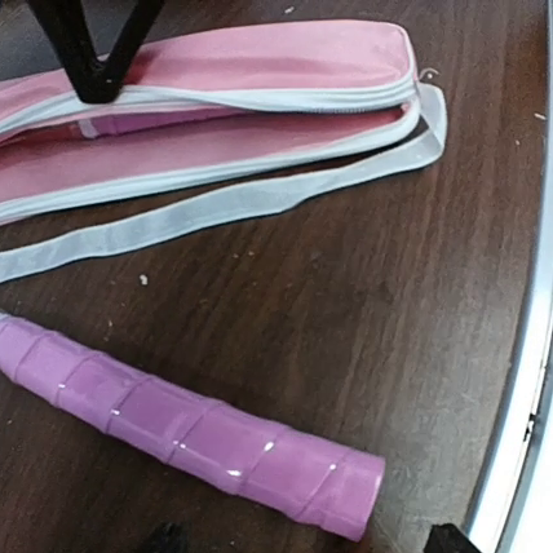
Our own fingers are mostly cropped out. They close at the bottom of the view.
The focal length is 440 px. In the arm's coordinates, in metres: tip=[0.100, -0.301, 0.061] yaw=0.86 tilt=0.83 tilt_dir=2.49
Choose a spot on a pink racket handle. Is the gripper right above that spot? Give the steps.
Pink racket handle: at (322, 483)
Spot straight below the gripper: (316, 533)
Gap right in the picture ~ 0.003 m
Gap up in the picture ~ 0.017 m
Picture right, in the arm's axes = (cos(yaw), sin(yaw)) = (cos(0.86), sin(0.86)) = (0.652, 0.758)
Picture up, in the arm's axes = (-sin(yaw), cos(yaw)) = (-0.758, 0.652)
Move = gap right * picture right + gap up * picture up = 0.003 * (0.652, 0.758) + 0.017 * (-0.758, 0.652) = (-0.011, 0.013) m
Goal = tip + move = (0.100, -0.301) + (-0.011, 0.013) = (0.089, -0.288) m
Length of the move = sqrt((-0.011)**2 + 0.013**2) = 0.017 m
Lined up (within 0.02 m)? 0.017 < 0.02, so yes
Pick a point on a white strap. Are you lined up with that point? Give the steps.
White strap: at (270, 197)
Spot straight below the gripper: (316, 533)
Gap right in the picture ~ -0.019 m
Gap up in the picture ~ 0.138 m
Picture right, in the arm's axes = (cos(yaw), sin(yaw)) = (cos(0.86), sin(0.86)) = (0.652, 0.758)
Picture up, in the arm's axes = (-sin(yaw), cos(yaw)) = (-0.758, 0.652)
Move = gap right * picture right + gap up * picture up = -0.019 * (0.652, 0.758) + 0.138 * (-0.758, 0.652) = (-0.117, 0.076) m
Goal = tip + move = (0.100, -0.301) + (-0.117, 0.076) = (-0.017, -0.225) m
Length of the move = sqrt((-0.117)**2 + 0.076**2) = 0.140 m
Lined up (within 0.02 m)? 0.140 >= 0.02, so no
